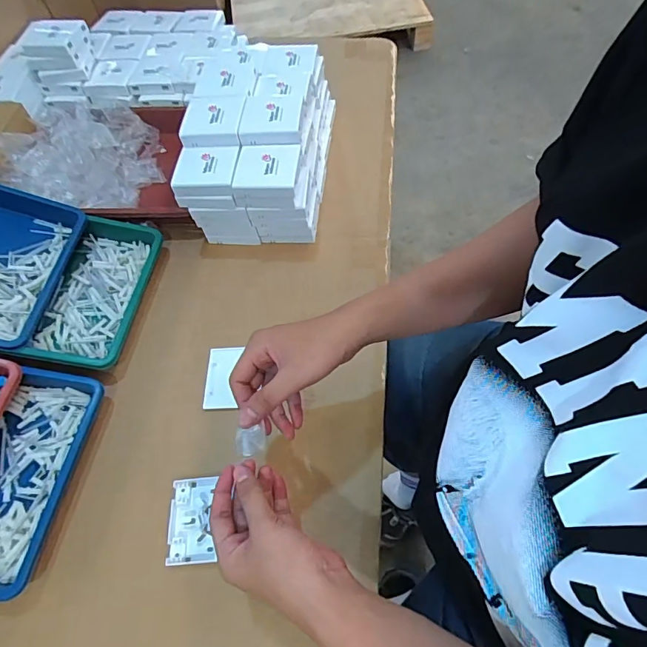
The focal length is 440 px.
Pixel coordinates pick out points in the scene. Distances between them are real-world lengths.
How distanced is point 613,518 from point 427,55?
7.994 ft

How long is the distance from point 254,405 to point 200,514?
190 mm

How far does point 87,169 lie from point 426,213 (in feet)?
4.018

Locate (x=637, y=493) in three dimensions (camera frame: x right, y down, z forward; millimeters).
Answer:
(158, 85, 220)

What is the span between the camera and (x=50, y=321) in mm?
604

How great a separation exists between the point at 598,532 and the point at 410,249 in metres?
1.410

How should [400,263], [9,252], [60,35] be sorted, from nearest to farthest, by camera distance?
[9,252] → [60,35] → [400,263]

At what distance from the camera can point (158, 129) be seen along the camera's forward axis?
2.695 ft

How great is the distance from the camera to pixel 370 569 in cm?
45.3

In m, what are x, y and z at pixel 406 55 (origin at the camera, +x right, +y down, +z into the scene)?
(0.406, -1.320, 2.152)

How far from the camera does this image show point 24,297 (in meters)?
0.586

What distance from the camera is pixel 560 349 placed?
254mm

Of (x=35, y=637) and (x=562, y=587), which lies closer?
(x=562, y=587)

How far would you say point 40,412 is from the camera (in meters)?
0.544

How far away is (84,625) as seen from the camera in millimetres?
447

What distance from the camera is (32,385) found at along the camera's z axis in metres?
0.554

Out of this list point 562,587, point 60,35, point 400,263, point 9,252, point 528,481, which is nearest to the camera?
point 562,587

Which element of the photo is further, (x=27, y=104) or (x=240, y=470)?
(x=27, y=104)

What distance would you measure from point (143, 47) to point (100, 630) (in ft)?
3.058

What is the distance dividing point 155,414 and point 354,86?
0.776 meters

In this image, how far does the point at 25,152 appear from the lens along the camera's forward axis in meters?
0.704

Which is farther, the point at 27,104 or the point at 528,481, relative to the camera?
the point at 27,104

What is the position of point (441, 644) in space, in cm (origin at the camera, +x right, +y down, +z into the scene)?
(8.3, 22.7, 30.9)
